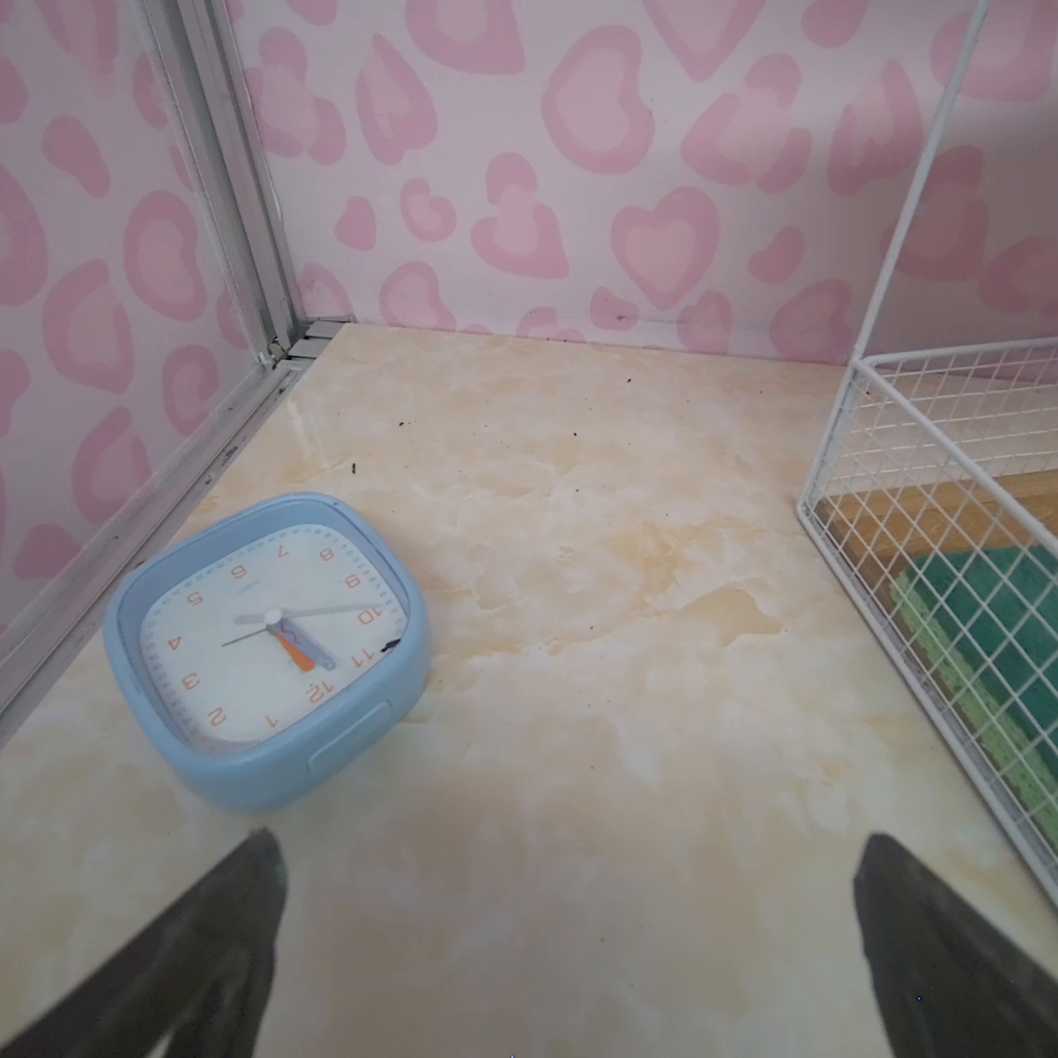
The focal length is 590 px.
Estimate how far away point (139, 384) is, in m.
0.357
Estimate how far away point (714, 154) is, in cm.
37.5
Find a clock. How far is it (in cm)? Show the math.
Location: (265, 629)
Edge pixels: (194, 535), (351, 757)
Size in the image = sqrt((351 - 194)^2 + (757 - 535)^2) = 272 px
True size: about 9.2 cm
Depth = focal length * true size / size in the image = 590 * 9.2 / 272 = 20.0 cm
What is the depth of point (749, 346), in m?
0.448
